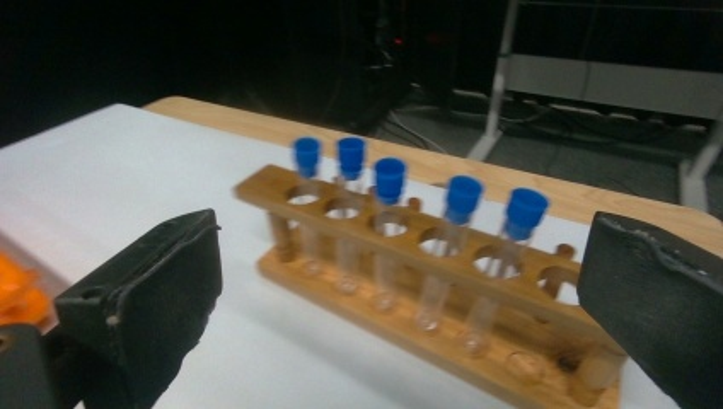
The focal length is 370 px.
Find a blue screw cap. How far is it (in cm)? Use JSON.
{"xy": [307, 145], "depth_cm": 20.6}
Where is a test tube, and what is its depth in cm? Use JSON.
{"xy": [466, 188], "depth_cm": 16.7}
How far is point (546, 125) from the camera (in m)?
1.82
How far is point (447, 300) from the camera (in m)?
0.25
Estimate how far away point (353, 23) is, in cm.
147.4
